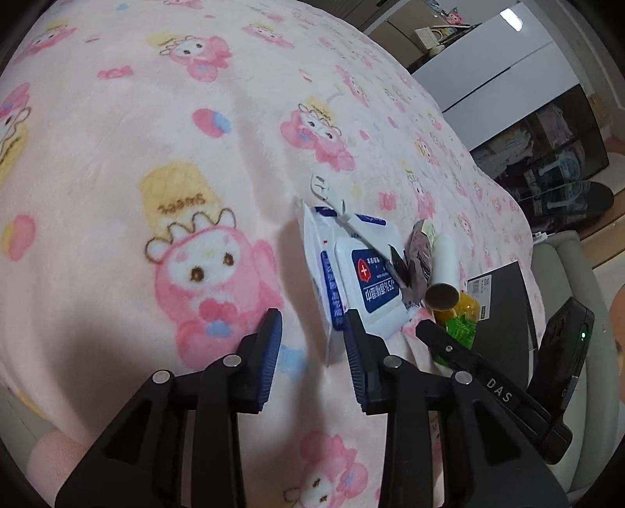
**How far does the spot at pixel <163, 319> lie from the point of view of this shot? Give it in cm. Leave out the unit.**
8

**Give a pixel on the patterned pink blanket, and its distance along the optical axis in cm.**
<156, 156>, 10 cm

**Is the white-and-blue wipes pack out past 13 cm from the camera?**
Yes

